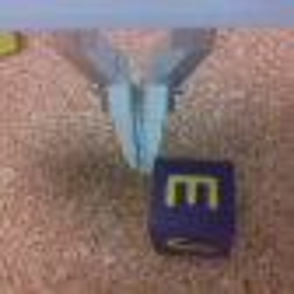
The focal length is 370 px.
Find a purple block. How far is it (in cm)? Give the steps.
Pixel: (194, 211)
Opposite edges: (152, 206), (232, 206)
Apparent span = 232 − 152 = 80 px
Physical span ≈ 3.3 cm
Distance from the camera = focal length × physical span / apparent span = 370 × 3.3 / 80 = 15.3 cm
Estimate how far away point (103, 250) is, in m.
0.181
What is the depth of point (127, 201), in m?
0.193
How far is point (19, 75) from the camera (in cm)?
24.4
